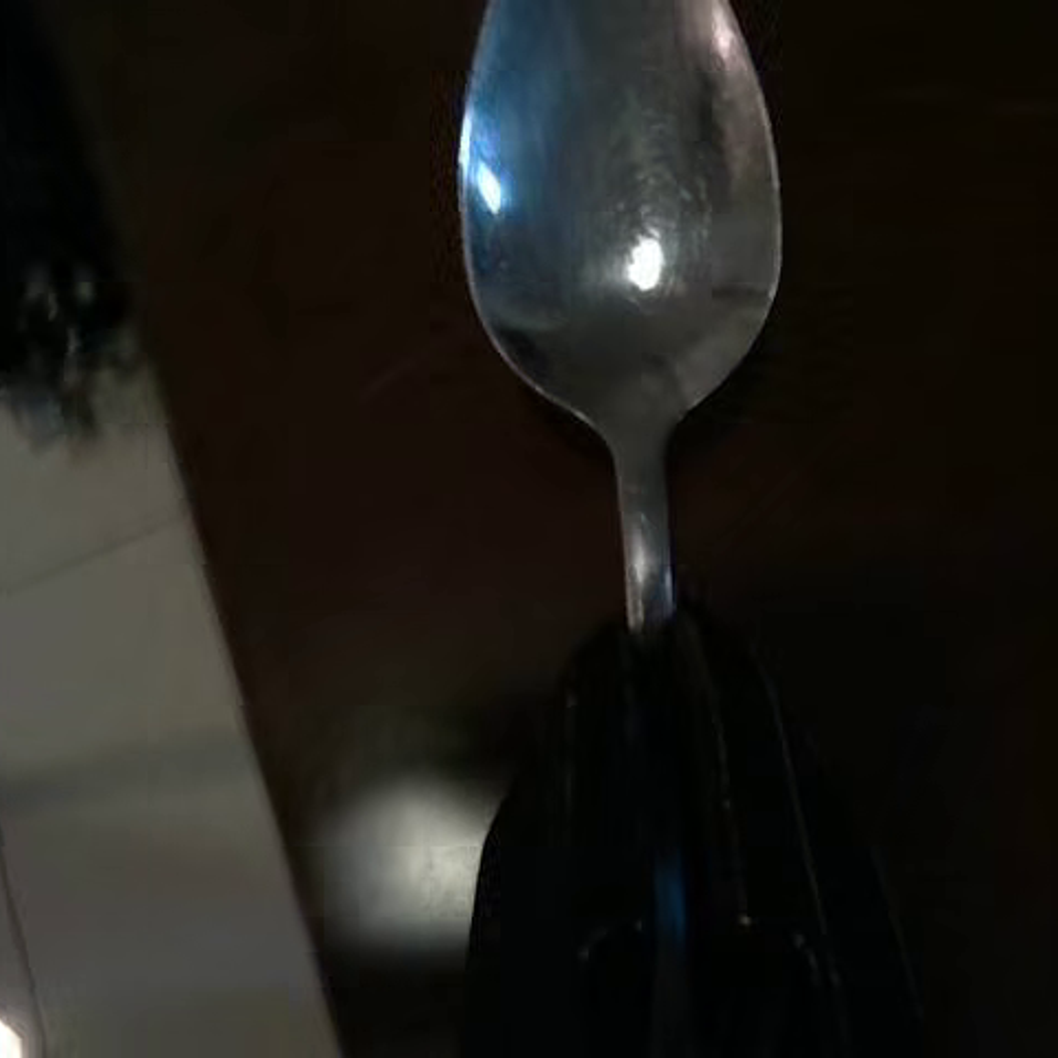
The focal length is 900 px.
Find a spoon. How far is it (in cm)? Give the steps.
Location: (618, 159)
Edges: (481, 318), (765, 318)
Size in the image = 765 - 481 = 284 px
Real size ~ 3.6 cm
Distance from the camera = focal length * real size / size in the image = 900 * 3.6 / 284 = 11.4 cm
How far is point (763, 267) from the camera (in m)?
0.113
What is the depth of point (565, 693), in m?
0.088
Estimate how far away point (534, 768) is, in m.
0.082
